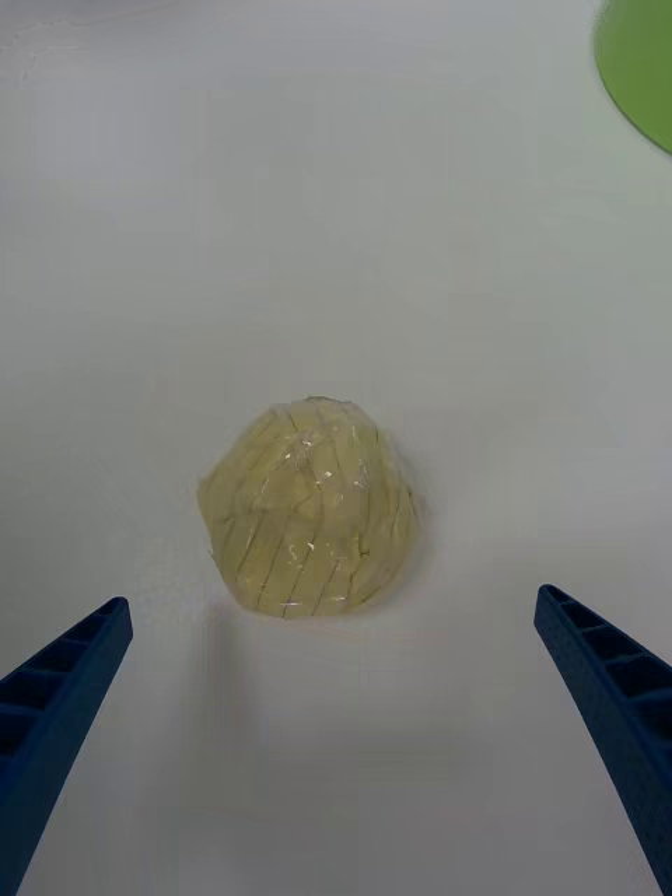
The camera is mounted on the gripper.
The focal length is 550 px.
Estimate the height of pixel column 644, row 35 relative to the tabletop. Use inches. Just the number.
1.2
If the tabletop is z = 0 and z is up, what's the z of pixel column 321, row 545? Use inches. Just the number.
2.3
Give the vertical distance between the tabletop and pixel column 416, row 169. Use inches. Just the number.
0.0
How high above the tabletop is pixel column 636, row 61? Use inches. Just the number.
0.8
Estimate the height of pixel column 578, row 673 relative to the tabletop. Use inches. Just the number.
3.2
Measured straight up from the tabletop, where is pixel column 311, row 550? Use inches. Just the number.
2.2
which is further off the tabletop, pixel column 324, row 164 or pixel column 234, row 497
pixel column 234, row 497
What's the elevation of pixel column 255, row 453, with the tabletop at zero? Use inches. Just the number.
2.1
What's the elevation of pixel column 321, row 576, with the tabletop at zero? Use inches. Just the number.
2.1
